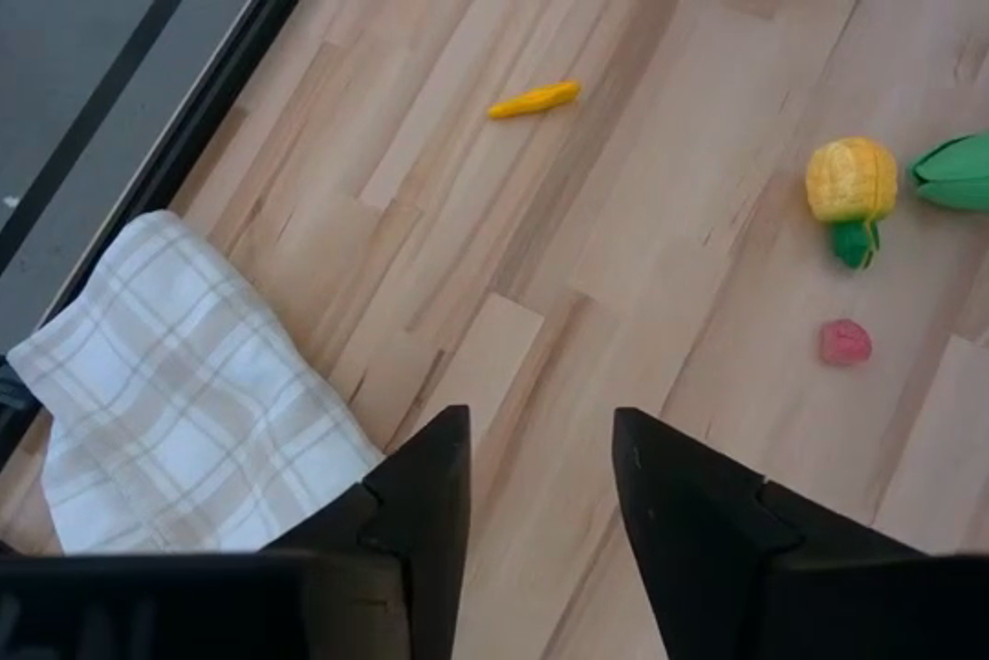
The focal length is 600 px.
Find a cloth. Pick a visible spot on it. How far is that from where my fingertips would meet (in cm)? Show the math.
Where the fingertips would meet: at (544, 439), depth ≈ 11.0 cm
Cloth: at (174, 404), depth ≈ 36.8 cm
Ahead = object depth - fingertip depth = 36.8 - 11.0 = 25.8 cm
Right of the fingertips ≈ -20.6 cm
Down from the fingertips ≈ 2.4 cm
Total distance = sqrt(ahead^2 + right^2 + down^2) = sqrt(25.8^2 + (-20.6)^2 + 2.4^2) = 33.1 cm
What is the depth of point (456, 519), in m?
0.09
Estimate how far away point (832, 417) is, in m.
0.37
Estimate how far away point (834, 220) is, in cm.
36.7
